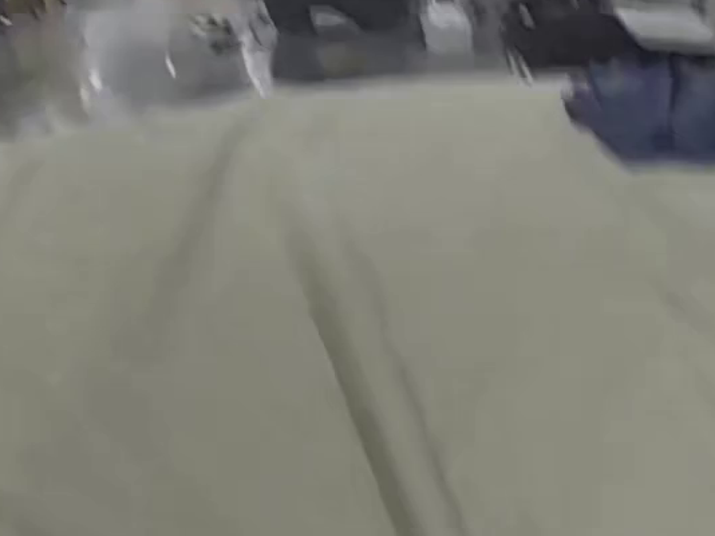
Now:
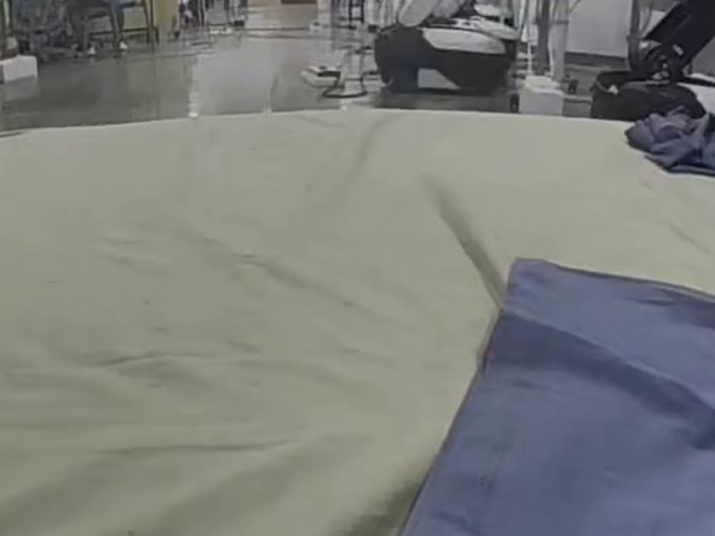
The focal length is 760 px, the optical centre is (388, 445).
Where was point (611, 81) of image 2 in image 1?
[522, 6]
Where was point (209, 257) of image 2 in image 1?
out of view
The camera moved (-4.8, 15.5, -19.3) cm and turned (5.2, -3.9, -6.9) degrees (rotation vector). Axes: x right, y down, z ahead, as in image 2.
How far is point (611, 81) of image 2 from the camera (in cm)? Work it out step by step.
Match in image 1: (522, 6)
Lens distortion: too large to triangulate
Estimated depth ≈ 266.5 cm
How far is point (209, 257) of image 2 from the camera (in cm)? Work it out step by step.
Match in image 1: out of view, so can't triangulate
Estimated depth ≈ 50.5 cm
